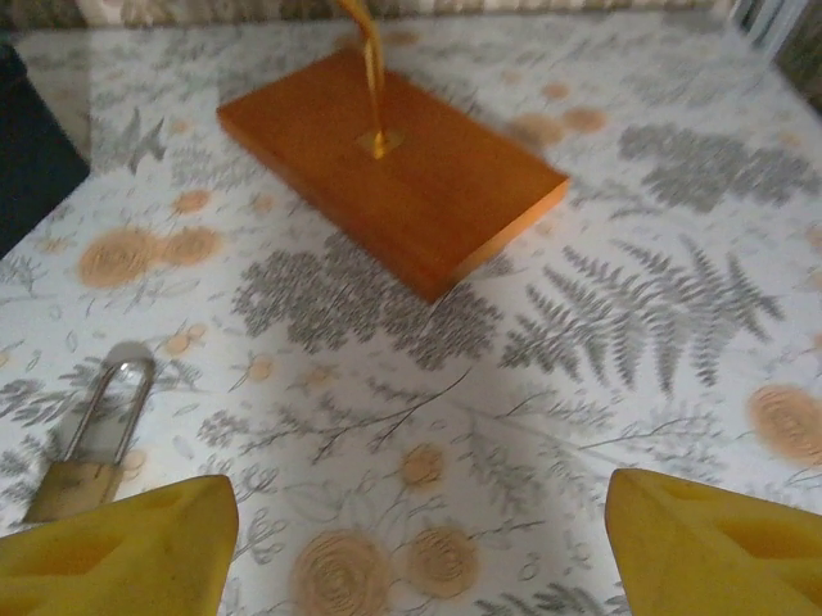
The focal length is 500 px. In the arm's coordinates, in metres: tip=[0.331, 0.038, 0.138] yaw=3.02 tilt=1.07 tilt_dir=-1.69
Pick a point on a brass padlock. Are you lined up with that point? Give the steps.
Brass padlock: pixel (75, 487)
Going straight down, the gripper lands at: (423, 588)
Error right in the image ≈ -0.144 m
Error up in the image ≈ 0.038 m
Image right, in the arm's axes = (cos(yaw), sin(yaw)) = (cos(3.02), sin(3.02)) = (-0.993, 0.121)
Image up, in the arm's axes = (-sin(yaw), cos(yaw)) = (-0.121, -0.993)
Move = error right × image right + error up × image up = -0.144 × (-0.993, 0.121) + 0.038 × (-0.121, -0.993) = (0.138, -0.055) m
Target = tip + move = (0.331, 0.038) + (0.138, -0.055) = (0.469, -0.017) m
Distance to move = √(0.138² + (-0.055)²) = 0.149 m
Lined up (within 0.02 m)? 0.149 ≥ 0.02, so no
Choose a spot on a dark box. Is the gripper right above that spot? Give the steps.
Dark box: pixel (41, 166)
Going straight down, the gripper lands at: (423, 588)
Error right in the image ≈ -0.221 m
Error up in the image ≈ 0.221 m
Image right, in the arm's axes = (cos(yaw), sin(yaw)) = (cos(3.02), sin(3.02)) = (-0.993, 0.121)
Image up, in the arm's axes = (-sin(yaw), cos(yaw)) = (-0.121, -0.993)
Move = error right × image right + error up × image up = -0.221 × (-0.993, 0.121) + 0.221 × (-0.121, -0.993) = (0.193, -0.246) m
Target = tip + move = (0.331, 0.038) + (0.193, -0.246) = (0.524, -0.208) m
Distance to move = √(0.193² + (-0.246)²) = 0.313 m
Lined up (within 0.02 m)? 0.313 ≥ 0.02, so no
